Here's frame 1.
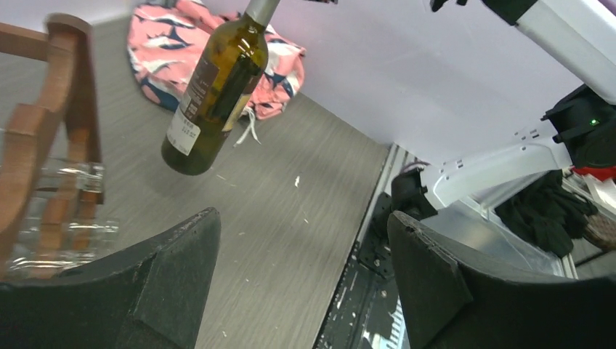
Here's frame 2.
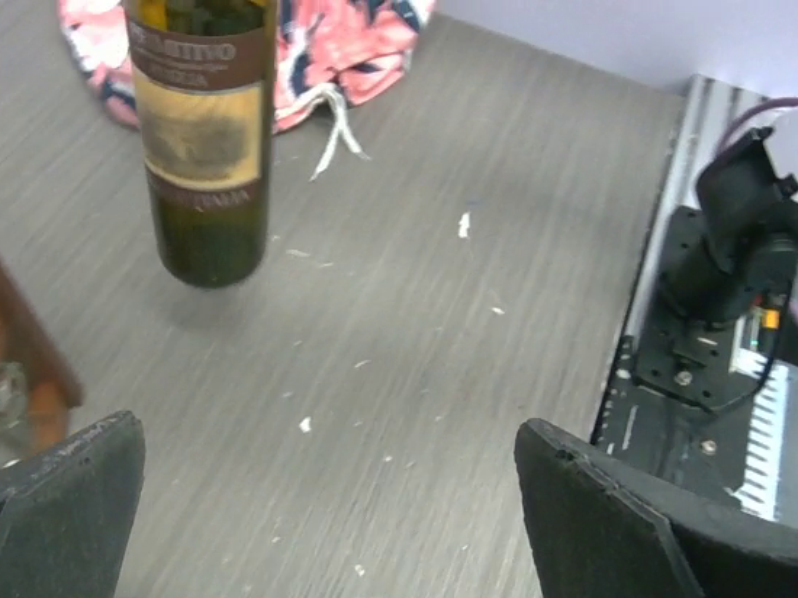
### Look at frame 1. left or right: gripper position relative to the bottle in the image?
right

